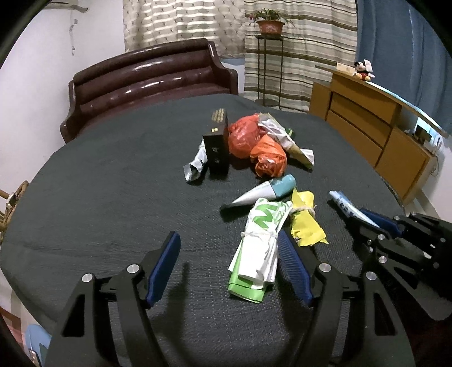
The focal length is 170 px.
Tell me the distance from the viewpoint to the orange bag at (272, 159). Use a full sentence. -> Measured from the camera, the orange bag at (272, 159) is 15.1 centimeters away.
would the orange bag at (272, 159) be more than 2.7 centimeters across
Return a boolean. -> True
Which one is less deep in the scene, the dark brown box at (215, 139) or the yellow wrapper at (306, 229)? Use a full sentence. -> Between the dark brown box at (215, 139) and the yellow wrapper at (306, 229), the one more in the foreground is the yellow wrapper.
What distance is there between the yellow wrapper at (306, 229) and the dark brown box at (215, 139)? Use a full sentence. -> The real-world distance between the yellow wrapper at (306, 229) and the dark brown box at (215, 139) is approximately 10.9 centimeters.
